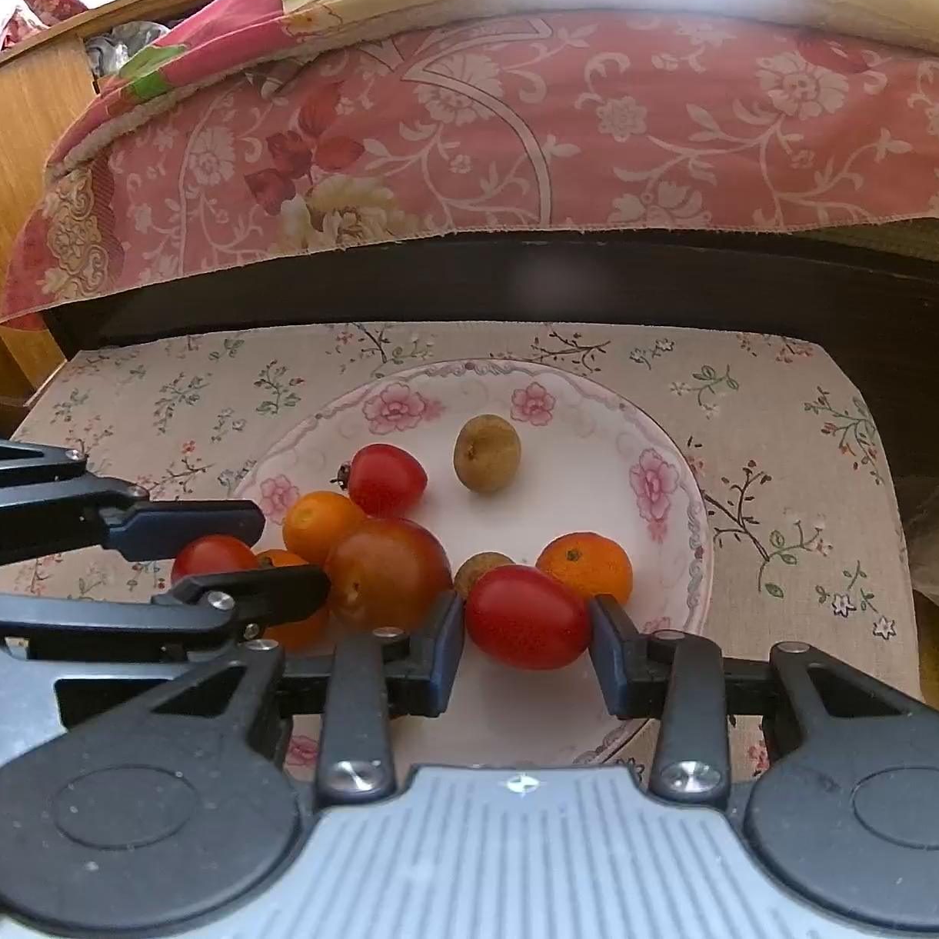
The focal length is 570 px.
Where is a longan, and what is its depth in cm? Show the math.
Location: (487, 452)
Edge pixels: (477, 494), (497, 415)
Size in the image = √((497 - 477)² + (494 - 415)²) = 81 px
True size ≈ 3.2 cm
Distance = focal length × true size / size in the image = 570 × 3.2 / 81 = 22.5 cm
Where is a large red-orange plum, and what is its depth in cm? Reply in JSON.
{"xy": [384, 573], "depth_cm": 17.0}
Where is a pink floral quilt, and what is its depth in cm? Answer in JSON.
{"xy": [593, 117], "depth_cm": 23.0}
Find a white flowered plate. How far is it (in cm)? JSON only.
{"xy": [593, 431], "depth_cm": 22.0}
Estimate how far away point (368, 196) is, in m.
0.27
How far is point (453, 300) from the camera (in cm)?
31.0
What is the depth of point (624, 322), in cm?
29.6
